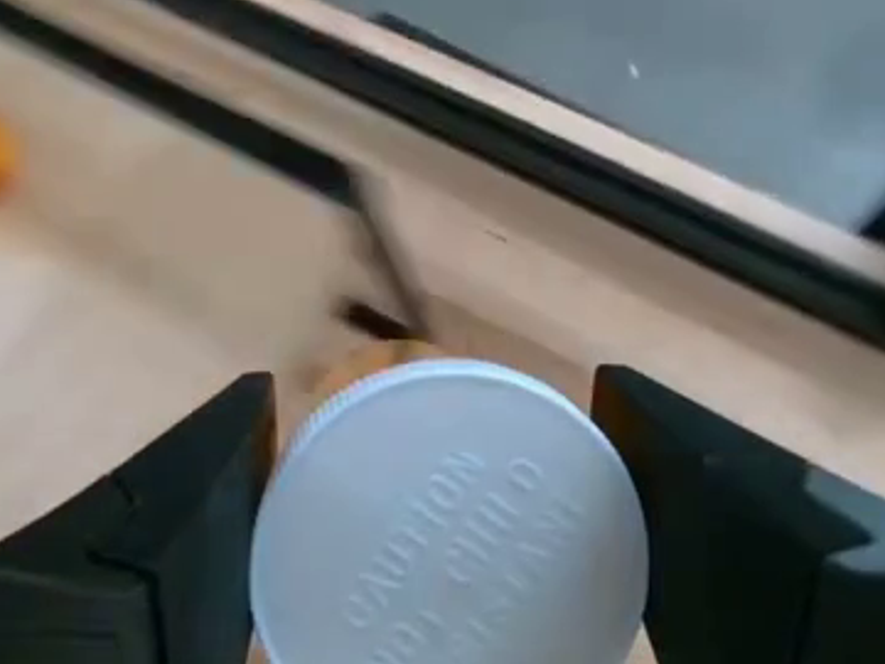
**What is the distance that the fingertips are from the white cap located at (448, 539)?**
2.5 centimeters

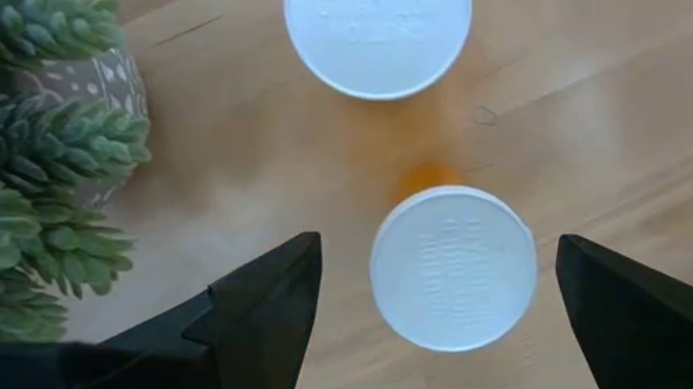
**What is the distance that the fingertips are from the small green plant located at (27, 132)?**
9.5 centimeters

